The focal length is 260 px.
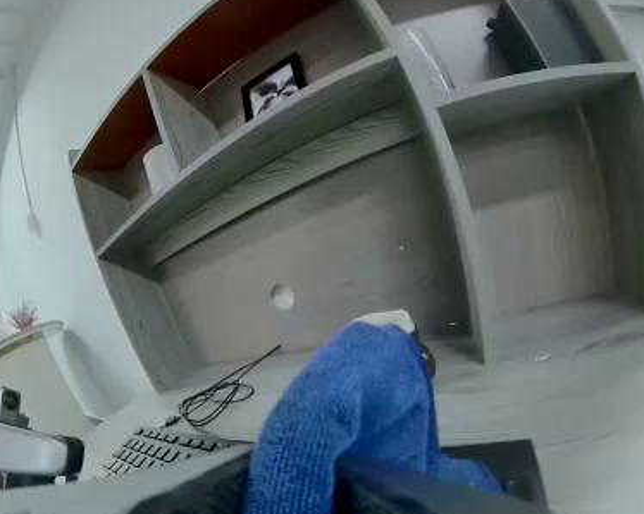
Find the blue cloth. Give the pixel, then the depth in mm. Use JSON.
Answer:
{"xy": [300, 473], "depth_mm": 57}

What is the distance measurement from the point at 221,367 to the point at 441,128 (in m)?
0.57

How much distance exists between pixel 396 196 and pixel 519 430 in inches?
12.75

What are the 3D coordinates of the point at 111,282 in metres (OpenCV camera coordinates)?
(-0.447, 0.035, 0.450)

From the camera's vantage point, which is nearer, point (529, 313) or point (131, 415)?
point (529, 313)

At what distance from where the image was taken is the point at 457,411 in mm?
198

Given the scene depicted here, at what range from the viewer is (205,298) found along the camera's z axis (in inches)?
20.95

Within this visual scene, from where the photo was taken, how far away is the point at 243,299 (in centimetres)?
50.3

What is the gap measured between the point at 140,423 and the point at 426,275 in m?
0.55

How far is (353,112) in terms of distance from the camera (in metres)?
0.34

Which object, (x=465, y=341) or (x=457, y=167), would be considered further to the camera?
(x=465, y=341)

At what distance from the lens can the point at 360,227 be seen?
0.41 meters

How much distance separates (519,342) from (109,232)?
2.509ft

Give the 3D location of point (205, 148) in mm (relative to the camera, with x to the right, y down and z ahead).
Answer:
(-189, -190, 411)

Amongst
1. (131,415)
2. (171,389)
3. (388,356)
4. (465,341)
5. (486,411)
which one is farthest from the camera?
(171,389)

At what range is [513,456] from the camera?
0.413 ft

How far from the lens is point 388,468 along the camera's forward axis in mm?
69

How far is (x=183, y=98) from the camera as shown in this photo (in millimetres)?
393
